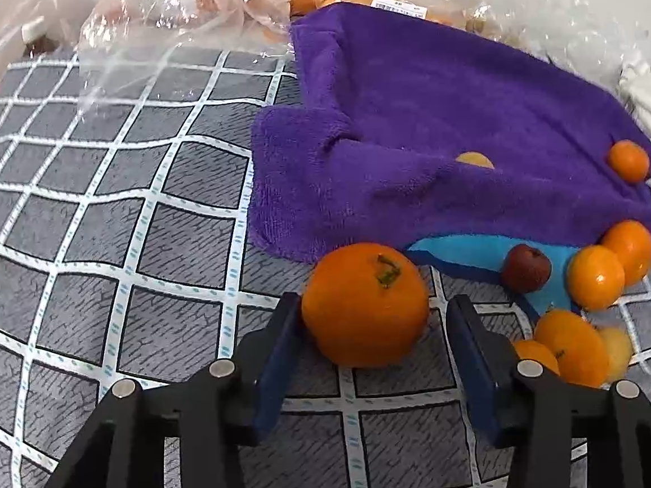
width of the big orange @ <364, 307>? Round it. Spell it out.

Four centimetres.

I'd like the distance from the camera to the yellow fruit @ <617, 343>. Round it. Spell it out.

Twelve centimetres.

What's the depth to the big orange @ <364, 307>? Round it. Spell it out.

Ten centimetres.

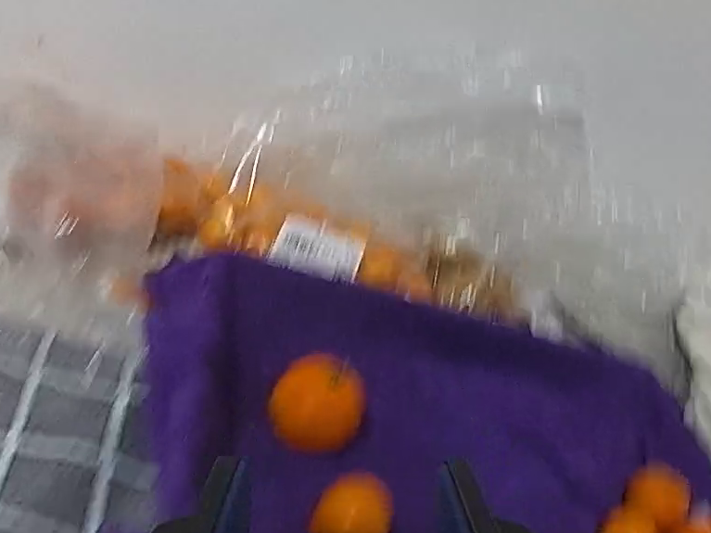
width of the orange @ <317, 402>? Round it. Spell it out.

Four centimetres.

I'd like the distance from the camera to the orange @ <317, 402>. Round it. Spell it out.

Twenty-five centimetres.

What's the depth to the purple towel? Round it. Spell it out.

Thirty-five centimetres.

